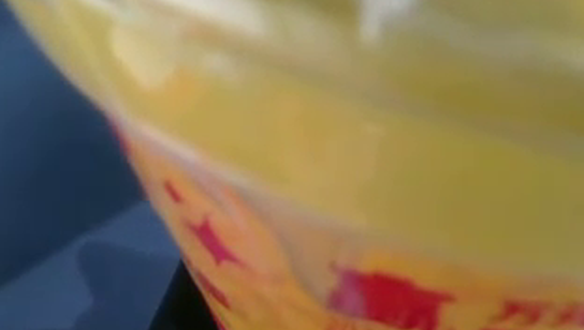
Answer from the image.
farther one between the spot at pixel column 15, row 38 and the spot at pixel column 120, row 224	spot at pixel column 15, row 38
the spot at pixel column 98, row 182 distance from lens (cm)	29.9
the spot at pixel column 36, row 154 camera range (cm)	30.4
